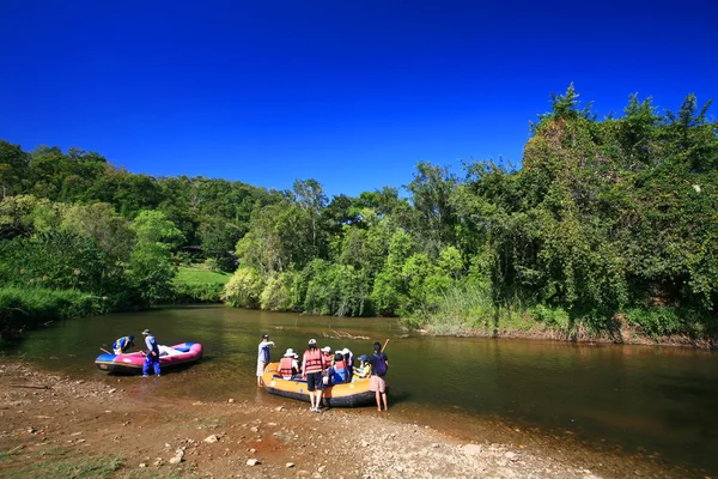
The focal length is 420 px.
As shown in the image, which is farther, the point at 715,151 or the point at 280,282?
the point at 280,282

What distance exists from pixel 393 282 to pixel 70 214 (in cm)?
4692

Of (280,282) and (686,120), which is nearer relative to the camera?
(686,120)

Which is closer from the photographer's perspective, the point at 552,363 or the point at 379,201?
the point at 552,363

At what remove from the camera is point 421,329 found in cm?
3136

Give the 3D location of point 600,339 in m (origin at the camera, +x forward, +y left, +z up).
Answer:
(25.88, -14.83, -6.15)

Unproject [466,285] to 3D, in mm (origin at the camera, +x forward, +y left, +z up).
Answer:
(31797, -8097, -3483)

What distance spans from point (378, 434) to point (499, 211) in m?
20.1

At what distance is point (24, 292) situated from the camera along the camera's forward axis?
3234 centimetres

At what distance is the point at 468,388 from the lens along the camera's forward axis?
16328 mm

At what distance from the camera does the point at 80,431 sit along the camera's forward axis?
10367mm

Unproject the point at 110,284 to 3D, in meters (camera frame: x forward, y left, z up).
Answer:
(47.12, 27.82, -5.03)

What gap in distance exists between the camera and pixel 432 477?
8.65 metres

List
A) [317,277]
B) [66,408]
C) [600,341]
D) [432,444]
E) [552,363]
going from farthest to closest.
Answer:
[317,277]
[600,341]
[552,363]
[66,408]
[432,444]

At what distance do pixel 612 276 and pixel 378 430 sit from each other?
1970 cm

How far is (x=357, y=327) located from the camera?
34531mm

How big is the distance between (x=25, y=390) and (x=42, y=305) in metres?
23.9

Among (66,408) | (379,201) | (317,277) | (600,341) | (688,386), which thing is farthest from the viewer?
(379,201)

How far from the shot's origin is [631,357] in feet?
71.7

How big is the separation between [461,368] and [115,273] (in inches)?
1711

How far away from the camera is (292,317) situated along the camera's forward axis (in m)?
42.0

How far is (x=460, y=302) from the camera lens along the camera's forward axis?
30422mm

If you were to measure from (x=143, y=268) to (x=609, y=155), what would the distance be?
50779 millimetres
